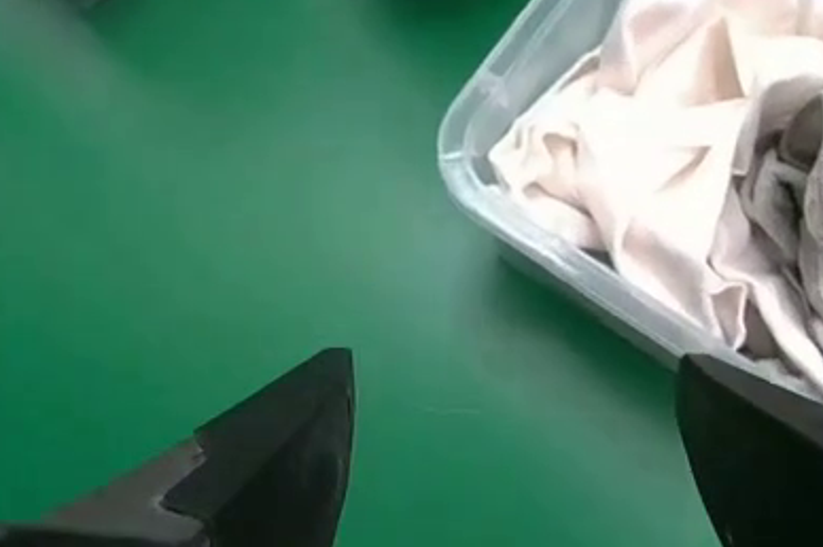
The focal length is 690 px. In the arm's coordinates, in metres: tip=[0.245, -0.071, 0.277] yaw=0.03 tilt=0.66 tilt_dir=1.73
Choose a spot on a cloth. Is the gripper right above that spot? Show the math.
Cloth: pixel (732, 41)
Going straight down, the gripper lands at: (523, 438)
Error right in the image ≈ 0.091 m
Error up in the image ≈ 0.154 m
Image right, in the arm's axes = (cos(yaw), sin(yaw)) = (cos(0.03), sin(0.03)) = (1.000, 0.030)
Image up, in the arm's axes = (-sin(yaw), cos(yaw)) = (-0.030, 1.000)
Move = error right × image right + error up × image up = 0.091 × (1.000, 0.030) + 0.154 × (-0.030, 1.000) = (0.086, 0.157) m
New position = tip + move = (0.245, -0.071) + (0.086, 0.157) = (0.331, 0.086) m
Length of the move = √(0.086² + 0.157²) = 0.179 m
Lined up (within 0.02 m)? 0.179 ≥ 0.02, so no
